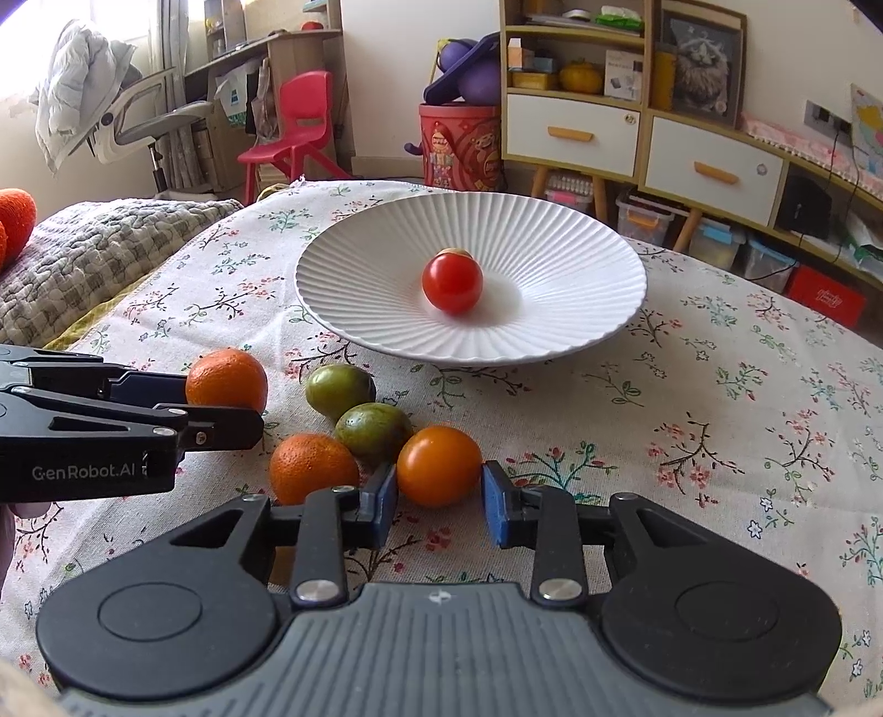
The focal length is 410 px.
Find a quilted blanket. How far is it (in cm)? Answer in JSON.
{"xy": [93, 265], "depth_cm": 29.9}
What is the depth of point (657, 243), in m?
0.991
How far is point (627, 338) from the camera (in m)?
0.234
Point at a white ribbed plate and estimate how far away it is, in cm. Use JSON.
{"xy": [565, 282], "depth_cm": 24.5}
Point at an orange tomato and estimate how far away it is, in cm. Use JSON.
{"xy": [440, 464], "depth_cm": 13.3}
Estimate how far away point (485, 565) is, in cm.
13.9
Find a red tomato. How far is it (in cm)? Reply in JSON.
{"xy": [452, 277], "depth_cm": 23.1}
